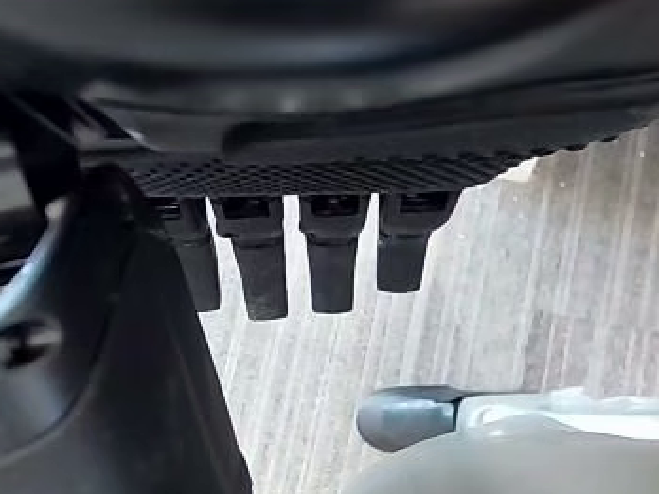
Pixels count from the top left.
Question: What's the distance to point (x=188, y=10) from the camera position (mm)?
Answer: Point (x=188, y=10) sits about 46 mm away.

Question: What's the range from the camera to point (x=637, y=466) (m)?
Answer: 0.13 m, roughly.

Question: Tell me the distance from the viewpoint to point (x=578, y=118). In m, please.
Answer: I'd say 0.07 m.

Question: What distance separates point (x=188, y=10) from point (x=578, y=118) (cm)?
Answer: Around 5 cm, point to point.

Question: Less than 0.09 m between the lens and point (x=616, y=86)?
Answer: yep

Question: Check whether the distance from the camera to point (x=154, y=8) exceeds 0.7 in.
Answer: yep

